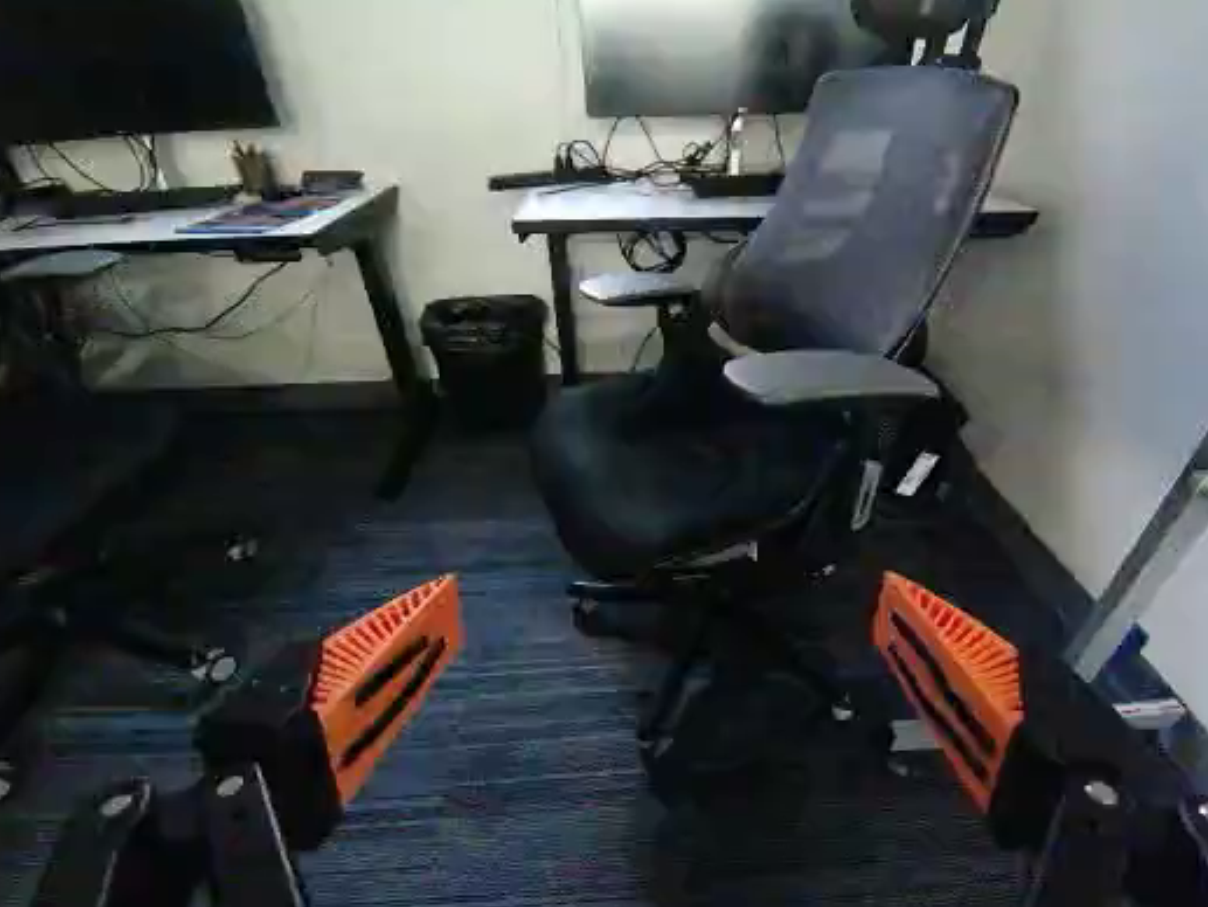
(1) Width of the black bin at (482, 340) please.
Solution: Approx. 1.1 feet
